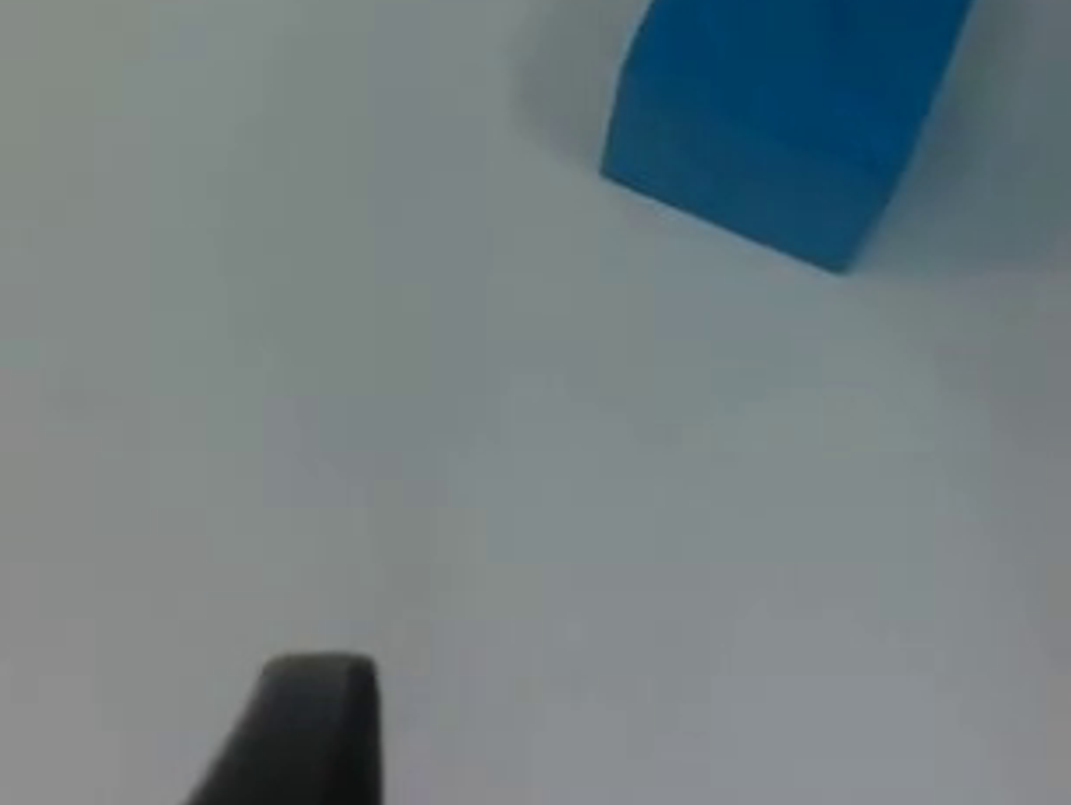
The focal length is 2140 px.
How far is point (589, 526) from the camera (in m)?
0.377
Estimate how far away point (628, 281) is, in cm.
39.2
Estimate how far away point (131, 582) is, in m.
0.373
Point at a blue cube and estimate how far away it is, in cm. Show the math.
Position in the image: (796, 54)
Opposite edges: (653, 0), (933, 111)
Apparent size = sqrt((933 - 653)**2 + (111 - 0)**2) = 301 px
Physical size ~ 4.9 cm
Depth = focal length * physical size / apparent size = 2140 * 4.9 / 301 = 34.8 cm
